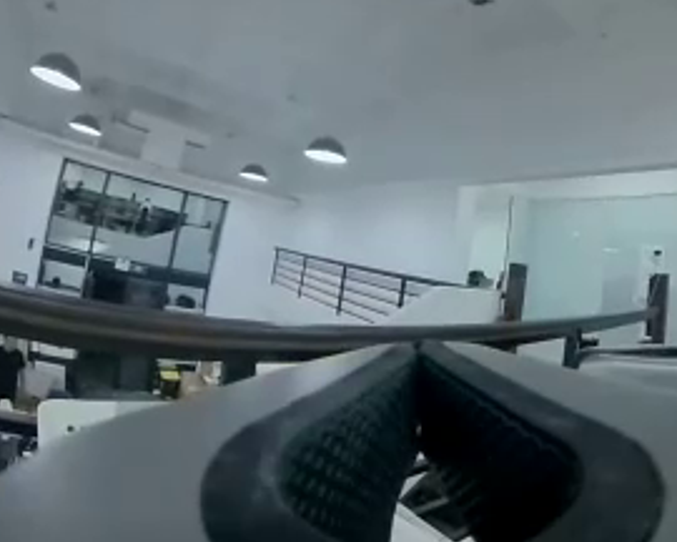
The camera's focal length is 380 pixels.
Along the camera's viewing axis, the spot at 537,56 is 2974 mm out.
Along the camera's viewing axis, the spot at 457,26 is 2939 mm out.
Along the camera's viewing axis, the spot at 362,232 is 5702 mm out.
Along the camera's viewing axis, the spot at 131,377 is 7014 mm out.
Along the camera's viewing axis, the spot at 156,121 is 5452 mm out.
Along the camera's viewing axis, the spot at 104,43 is 4202 mm out.
